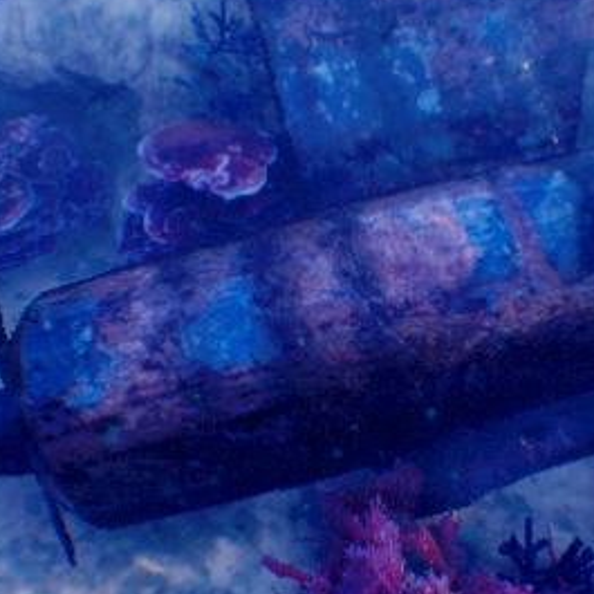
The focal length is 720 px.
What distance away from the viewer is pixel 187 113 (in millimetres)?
6191

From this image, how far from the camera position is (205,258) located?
12.6 feet

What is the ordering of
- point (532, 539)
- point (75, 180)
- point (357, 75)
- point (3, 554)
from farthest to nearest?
point (75, 180)
point (357, 75)
point (3, 554)
point (532, 539)

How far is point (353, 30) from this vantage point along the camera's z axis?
5126 mm

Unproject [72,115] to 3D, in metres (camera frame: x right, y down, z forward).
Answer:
(-1.98, -1.63, 6.86)

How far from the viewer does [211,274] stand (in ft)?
12.2

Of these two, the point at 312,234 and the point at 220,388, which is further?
the point at 312,234

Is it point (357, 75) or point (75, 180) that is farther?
point (75, 180)

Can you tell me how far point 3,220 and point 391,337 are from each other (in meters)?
3.84

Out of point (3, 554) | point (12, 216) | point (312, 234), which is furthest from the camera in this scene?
point (12, 216)

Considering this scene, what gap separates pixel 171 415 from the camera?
11.6 ft

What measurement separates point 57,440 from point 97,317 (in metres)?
0.62

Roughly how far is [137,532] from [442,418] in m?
2.06

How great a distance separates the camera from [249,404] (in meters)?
3.52

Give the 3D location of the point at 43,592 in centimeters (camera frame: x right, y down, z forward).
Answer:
(-143, 172, 427)

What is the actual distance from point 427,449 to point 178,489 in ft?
5.21

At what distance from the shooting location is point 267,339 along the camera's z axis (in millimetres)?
3494

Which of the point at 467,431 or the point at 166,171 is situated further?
the point at 166,171

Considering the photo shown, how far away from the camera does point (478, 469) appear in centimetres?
441

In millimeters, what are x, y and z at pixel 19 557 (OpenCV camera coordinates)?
(-1634, 1569, 4457)

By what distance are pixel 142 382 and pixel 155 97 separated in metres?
3.44

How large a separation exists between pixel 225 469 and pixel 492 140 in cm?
294

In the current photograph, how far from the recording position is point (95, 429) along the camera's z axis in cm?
355
